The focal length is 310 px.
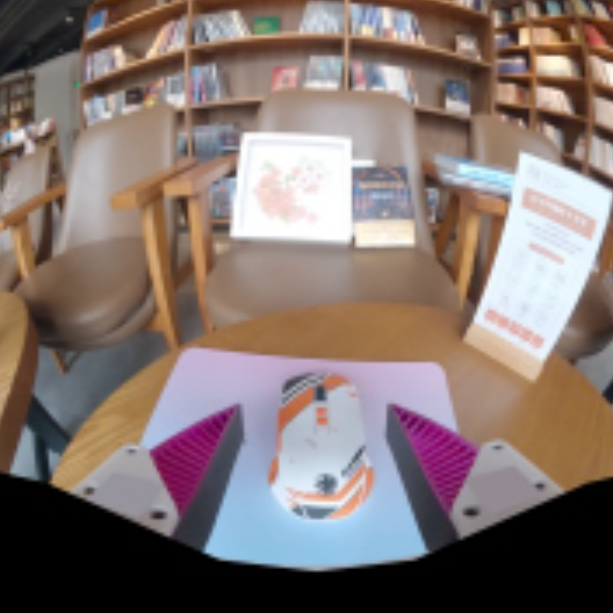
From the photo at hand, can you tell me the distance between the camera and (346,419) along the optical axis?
0.20 m

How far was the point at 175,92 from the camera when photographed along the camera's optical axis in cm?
130.3

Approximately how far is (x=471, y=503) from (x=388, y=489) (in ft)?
0.47

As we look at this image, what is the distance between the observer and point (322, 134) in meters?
0.73

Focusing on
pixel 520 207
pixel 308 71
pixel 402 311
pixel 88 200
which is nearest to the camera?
pixel 520 207

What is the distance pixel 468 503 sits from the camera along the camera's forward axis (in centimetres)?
6.6

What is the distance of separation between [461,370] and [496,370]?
0.145 ft

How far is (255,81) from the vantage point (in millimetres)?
1459

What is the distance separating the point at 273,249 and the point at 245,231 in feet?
0.28

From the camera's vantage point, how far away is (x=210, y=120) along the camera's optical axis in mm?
1600

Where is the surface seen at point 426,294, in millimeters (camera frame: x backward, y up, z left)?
(-553, 22, -229)

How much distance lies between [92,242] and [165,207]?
1.093ft

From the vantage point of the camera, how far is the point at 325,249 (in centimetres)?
69.9

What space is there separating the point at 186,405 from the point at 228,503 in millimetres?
98

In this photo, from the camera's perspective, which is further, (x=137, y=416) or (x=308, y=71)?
(x=308, y=71)

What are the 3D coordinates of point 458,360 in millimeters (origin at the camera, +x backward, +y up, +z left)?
(-289, -58, -158)

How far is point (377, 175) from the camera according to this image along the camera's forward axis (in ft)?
2.29

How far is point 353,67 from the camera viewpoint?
1184mm

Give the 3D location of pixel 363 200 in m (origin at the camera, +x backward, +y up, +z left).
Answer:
(-0.705, 0.259, -0.139)

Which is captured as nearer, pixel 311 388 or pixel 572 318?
pixel 311 388

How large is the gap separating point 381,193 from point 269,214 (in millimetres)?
280

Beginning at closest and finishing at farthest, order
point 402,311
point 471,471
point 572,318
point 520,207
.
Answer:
1. point 471,471
2. point 520,207
3. point 402,311
4. point 572,318

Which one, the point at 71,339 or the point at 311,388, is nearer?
the point at 311,388
